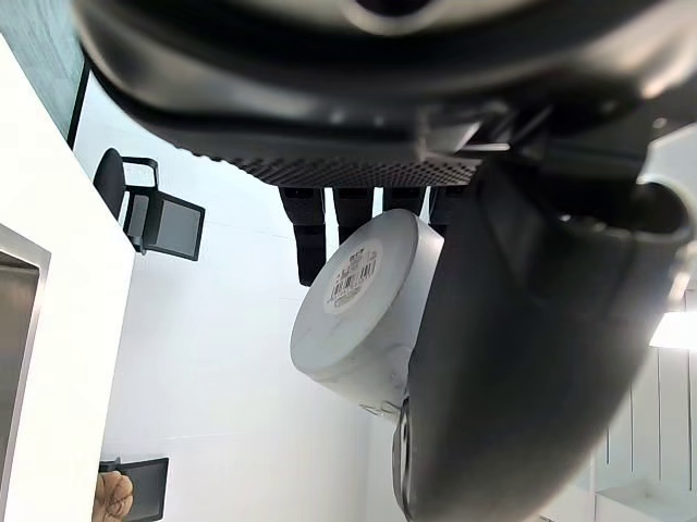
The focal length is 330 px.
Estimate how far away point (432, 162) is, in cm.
6.8
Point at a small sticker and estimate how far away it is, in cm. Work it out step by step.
Location: (354, 276)
Edge pixels: (326, 311), (380, 245)
Size in pixels = √((380 - 326)² + (311 - 245)²) = 85 px
Real size ≈ 2.8 cm
Depth = focal length · real size / size in pixels = 330 · 2.8 / 85 = 10.9 cm
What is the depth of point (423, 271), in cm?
8.6
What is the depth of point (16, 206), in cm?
37.4
